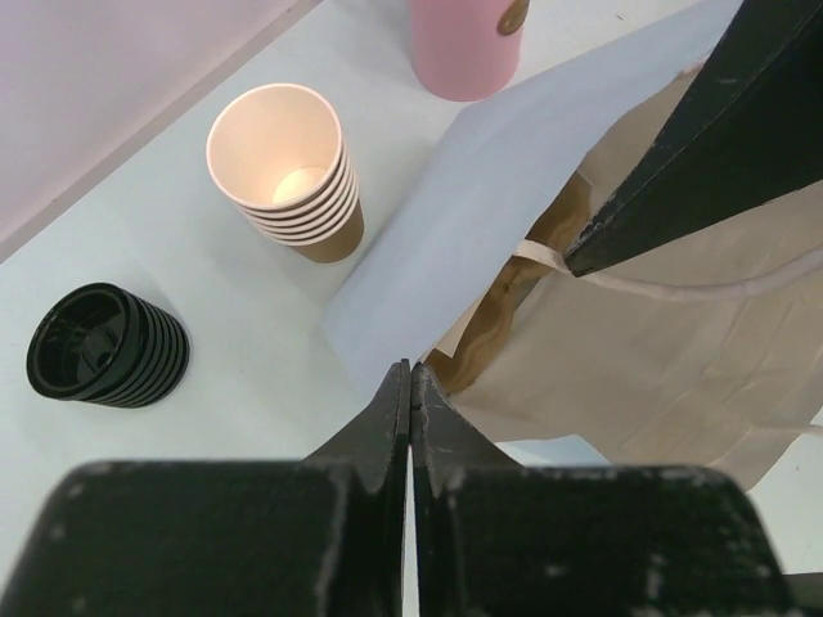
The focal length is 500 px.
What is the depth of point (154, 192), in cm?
49.0
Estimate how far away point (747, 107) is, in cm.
10.2
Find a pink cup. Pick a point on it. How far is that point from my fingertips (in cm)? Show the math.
Where the fingertips would meet: pixel (409, 372), depth ≈ 14.9 cm
Pink cup: pixel (464, 45), depth ≈ 41.5 cm
Ahead = object depth - fingertip depth = 41.5 - 14.9 = 26.6 cm
Right of the fingertips ≈ 4.3 cm
Down from the fingertips ≈ -24.0 cm
Total distance = sqrt(ahead^2 + right^2 + down^2) = sqrt(26.6^2 + 4.3^2 + (-24.0)^2) = 36.1 cm
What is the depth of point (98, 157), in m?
0.51
